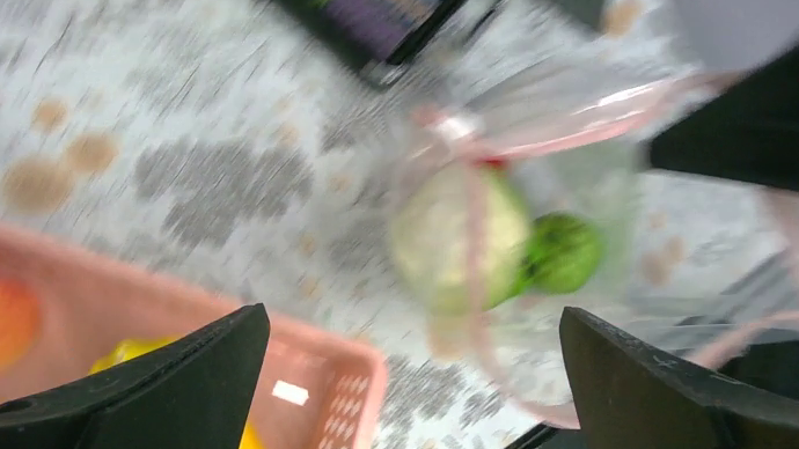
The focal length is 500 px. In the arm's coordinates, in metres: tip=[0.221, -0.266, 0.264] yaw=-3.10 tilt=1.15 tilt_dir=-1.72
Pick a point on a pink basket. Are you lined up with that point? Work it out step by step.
Pink basket: pixel (111, 303)
Where the gripper would land if lowered vertically: (287, 353)
Gap right in the image ~ -0.120 m
Gap up in the image ~ 0.031 m
Image right, in the arm's axes = (cos(yaw), sin(yaw)) = (cos(-3.10), sin(-3.10)) = (-0.999, -0.042)
Image up, in the arm's axes = (-sin(yaw), cos(yaw)) = (0.042, -0.999)
Move = gap right * image right + gap up * image up = -0.120 * (-0.999, -0.042) + 0.031 * (0.042, -0.999) = (0.121, -0.026) m
Target = tip + move = (0.221, -0.266) + (0.121, -0.026) = (0.342, -0.292) m
Length of the move = sqrt(0.121**2 + (-0.026)**2) = 0.124 m
Lined up (within 0.02 m)? 0.124 >= 0.02, so no
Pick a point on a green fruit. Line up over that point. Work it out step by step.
Green fruit: pixel (565, 243)
Where the gripper would land if lowered vertically: (287, 353)
Gap right in the image ~ 0.217 m
Gap up in the image ~ 0.093 m
Image right, in the arm's axes = (cos(yaw), sin(yaw)) = (cos(-3.10), sin(-3.10)) = (-0.999, -0.042)
Image up, in the arm's axes = (-sin(yaw), cos(yaw)) = (0.042, -0.999)
Move = gap right * image right + gap up * image up = 0.217 * (-0.999, -0.042) + 0.093 * (0.042, -0.999) = (-0.213, -0.102) m
Target = tip + move = (0.221, -0.266) + (-0.213, -0.102) = (0.008, -0.368) m
Length of the move = sqrt((-0.213)**2 + (-0.102)**2) = 0.236 m
Already lined up (within 0.02 m)? 0.236 >= 0.02, so no
